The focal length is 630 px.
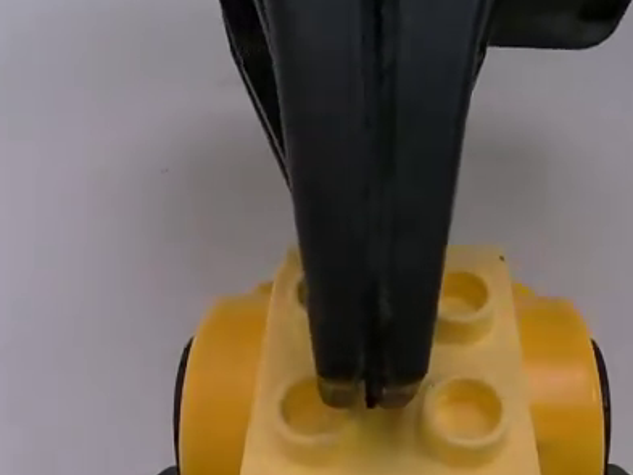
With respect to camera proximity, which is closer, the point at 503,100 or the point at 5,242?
the point at 5,242

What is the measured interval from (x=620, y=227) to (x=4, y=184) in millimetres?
150

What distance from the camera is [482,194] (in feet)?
0.492

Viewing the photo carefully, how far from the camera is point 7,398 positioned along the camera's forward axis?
0.397 ft

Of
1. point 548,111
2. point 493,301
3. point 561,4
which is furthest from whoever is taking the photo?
point 548,111

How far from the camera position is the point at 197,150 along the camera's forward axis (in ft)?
0.556

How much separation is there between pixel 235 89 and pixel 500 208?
8.6cm

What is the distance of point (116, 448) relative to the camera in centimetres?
11.2

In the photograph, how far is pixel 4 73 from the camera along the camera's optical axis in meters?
0.203

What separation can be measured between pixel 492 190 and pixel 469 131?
0.081ft

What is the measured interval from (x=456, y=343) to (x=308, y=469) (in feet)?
0.074

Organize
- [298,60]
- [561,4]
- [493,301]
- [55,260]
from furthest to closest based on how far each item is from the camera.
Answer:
[55,260] > [561,4] > [493,301] > [298,60]

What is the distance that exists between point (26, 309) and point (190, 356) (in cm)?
6.6

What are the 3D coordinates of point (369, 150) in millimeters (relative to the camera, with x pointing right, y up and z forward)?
(5, 7, 54)

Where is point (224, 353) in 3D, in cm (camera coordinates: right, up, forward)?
(-1.2, -1.5, 8.4)

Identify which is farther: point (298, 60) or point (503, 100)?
point (503, 100)

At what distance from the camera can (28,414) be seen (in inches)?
4.66

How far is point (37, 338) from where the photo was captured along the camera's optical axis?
130 mm

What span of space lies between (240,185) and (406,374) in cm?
10.4

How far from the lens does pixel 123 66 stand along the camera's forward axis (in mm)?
201

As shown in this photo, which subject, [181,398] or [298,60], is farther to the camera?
[181,398]

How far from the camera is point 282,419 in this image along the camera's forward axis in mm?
67

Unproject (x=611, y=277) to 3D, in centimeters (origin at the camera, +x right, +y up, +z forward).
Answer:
(6.3, -0.9, 12.9)
